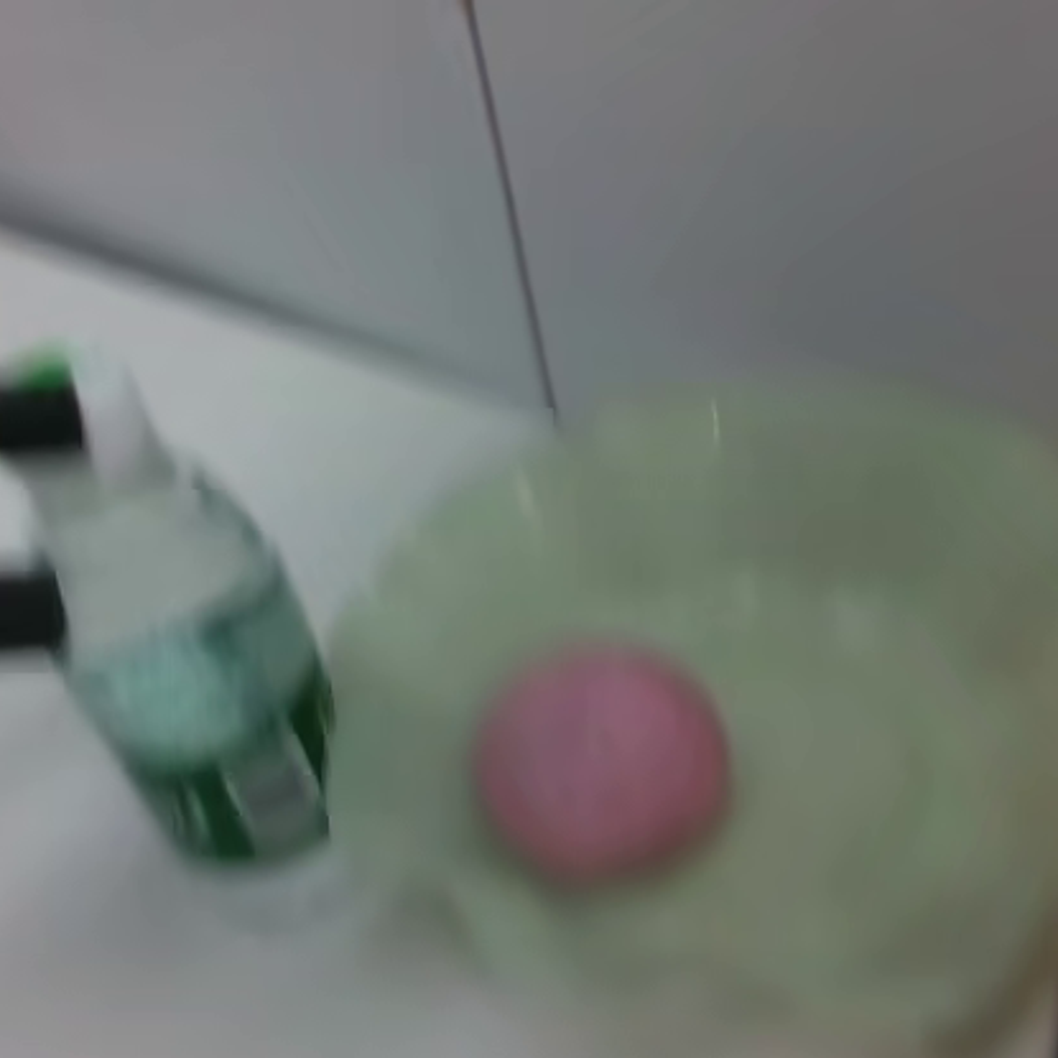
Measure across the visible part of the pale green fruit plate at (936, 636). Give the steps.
True span ≈ 17.3 cm
Opposite edges: (724, 994), (810, 383)
Span in pixels = √((810 − 724)² + (994 − 383)²) = 617 px
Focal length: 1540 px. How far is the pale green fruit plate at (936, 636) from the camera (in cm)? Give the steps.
Distance = focal length × true span / span in pixels = 1540 × 17.3 / 617 = 43.2 cm
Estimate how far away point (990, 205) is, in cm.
37.6
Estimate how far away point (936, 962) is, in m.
0.374
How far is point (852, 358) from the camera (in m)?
0.439
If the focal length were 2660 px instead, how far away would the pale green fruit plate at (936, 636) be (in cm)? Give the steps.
Distance = focal length × true span / span in pixels = 2660 × 17.3 / 617 = 74.6 cm
